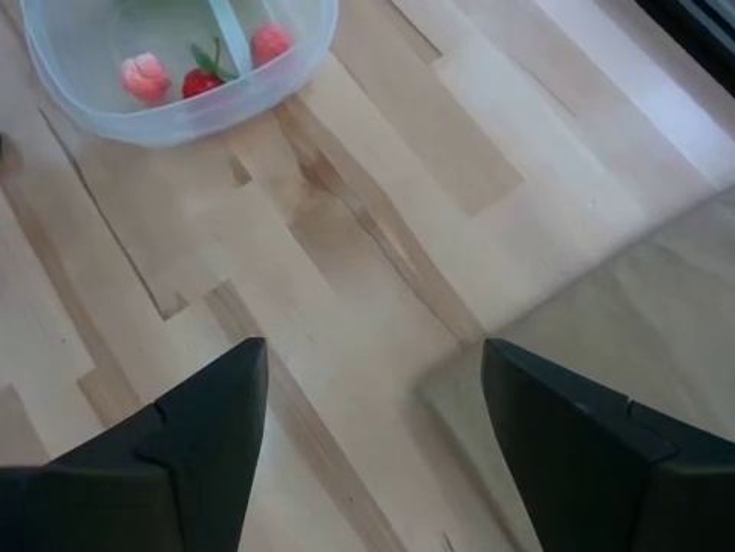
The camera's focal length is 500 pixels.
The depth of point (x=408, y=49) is 32.5 cm.
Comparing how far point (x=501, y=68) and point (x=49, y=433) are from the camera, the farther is point (x=501, y=68).
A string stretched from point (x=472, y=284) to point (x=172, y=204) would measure 18.4 cm.
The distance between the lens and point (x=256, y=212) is 29.4 cm.
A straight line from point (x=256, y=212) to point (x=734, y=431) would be 28.3 cm long.
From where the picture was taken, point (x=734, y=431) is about 26.4 cm away.
